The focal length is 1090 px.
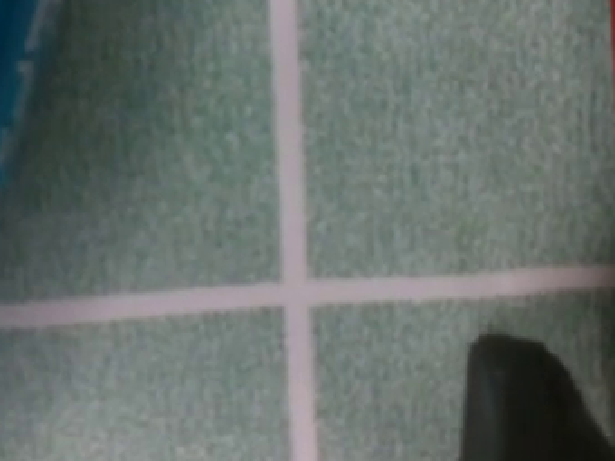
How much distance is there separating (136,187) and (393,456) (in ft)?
0.132

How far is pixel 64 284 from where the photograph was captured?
4.29 inches

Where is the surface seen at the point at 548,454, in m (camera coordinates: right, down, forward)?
(0.019, 0.018, 0.088)

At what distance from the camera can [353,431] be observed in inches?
4.61

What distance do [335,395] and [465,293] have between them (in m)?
0.017

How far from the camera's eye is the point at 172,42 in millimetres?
103

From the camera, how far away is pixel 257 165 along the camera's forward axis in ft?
0.351

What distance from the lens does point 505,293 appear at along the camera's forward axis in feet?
0.376

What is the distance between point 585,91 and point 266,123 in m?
0.031

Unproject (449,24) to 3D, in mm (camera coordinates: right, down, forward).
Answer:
(14, -20, 105)

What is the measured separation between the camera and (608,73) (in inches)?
4.27

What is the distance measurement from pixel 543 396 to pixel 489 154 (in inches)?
0.96

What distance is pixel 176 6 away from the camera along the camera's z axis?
102 mm

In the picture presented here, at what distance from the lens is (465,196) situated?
11.1cm

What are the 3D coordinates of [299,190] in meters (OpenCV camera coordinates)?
(-0.001, -0.004, 0.108)

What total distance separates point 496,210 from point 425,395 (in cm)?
2.1

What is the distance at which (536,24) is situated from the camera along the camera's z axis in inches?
4.17
